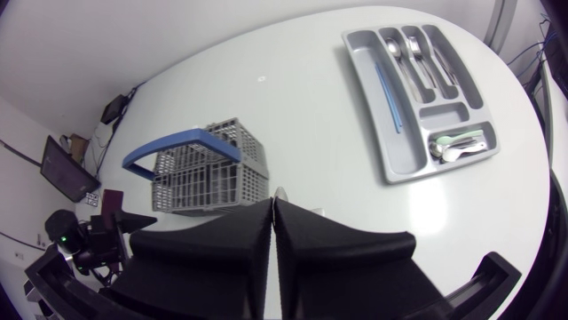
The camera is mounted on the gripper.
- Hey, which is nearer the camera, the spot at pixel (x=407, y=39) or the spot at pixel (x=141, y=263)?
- The spot at pixel (x=141, y=263)
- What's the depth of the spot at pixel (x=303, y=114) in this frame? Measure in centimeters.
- 43.3 centimeters
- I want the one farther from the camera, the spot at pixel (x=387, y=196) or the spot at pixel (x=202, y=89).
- The spot at pixel (x=202, y=89)
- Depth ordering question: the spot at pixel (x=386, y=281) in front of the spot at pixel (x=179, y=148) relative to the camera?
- Yes
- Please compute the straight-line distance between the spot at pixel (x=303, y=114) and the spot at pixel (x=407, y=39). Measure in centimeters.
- 34.6 centimeters
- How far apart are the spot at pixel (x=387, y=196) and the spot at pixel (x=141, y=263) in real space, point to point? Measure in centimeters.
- 36.3 centimeters
